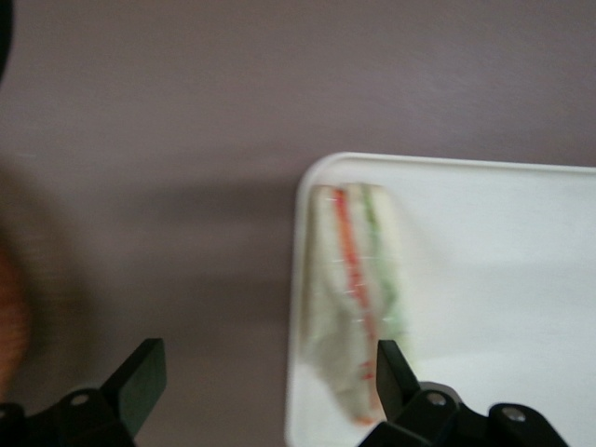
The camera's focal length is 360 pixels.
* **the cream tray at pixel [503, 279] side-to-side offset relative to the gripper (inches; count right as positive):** 6.4
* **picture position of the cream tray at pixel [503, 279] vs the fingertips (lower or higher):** higher
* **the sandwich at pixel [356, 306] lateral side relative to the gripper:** right
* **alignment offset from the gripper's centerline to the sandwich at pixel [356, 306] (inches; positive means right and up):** (2.1, -0.9)
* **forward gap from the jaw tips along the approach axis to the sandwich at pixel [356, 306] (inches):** 3.9
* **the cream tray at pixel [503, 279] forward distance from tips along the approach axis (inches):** 4.0
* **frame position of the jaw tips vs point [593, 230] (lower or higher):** lower
